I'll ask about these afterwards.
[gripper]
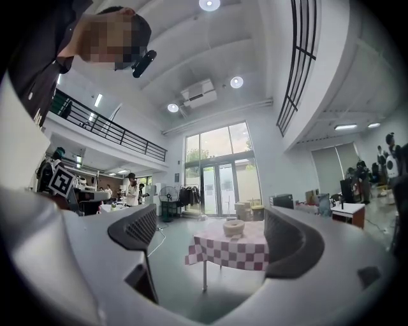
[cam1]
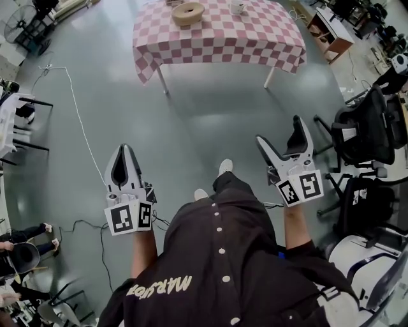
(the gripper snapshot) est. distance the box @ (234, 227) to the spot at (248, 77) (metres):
5.37
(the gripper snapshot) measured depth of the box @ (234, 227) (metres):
0.73
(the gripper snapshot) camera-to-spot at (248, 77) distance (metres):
3.36
